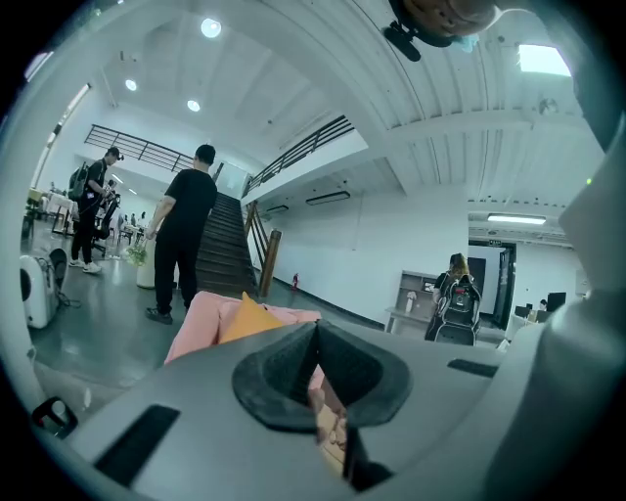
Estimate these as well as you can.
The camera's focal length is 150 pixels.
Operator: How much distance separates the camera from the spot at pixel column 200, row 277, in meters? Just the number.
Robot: 2.07
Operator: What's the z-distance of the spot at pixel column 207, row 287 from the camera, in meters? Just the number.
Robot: 2.04
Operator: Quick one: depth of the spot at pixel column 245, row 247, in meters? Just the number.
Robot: 3.39
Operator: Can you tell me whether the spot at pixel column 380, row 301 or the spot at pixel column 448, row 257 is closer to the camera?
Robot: spot at pixel column 448, row 257
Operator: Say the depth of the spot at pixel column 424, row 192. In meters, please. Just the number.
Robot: 2.11
